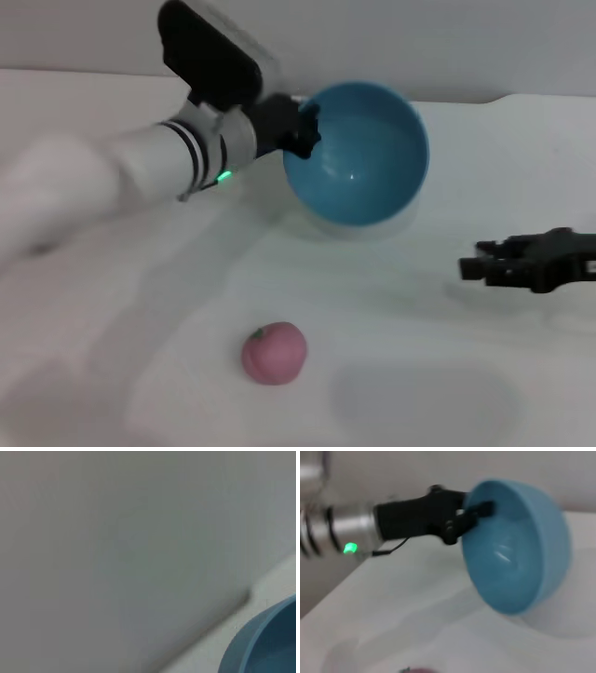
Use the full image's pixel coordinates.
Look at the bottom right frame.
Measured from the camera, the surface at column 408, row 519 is 32.2 centimeters away.
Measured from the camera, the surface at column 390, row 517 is 32.1 centimeters away.
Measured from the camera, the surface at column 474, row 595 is 46.8 centimeters away.
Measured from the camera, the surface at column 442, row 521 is 32.1 centimeters away.
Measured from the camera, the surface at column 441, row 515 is 32.2 centimeters away.
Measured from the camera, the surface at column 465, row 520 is 32.7 centimeters away.
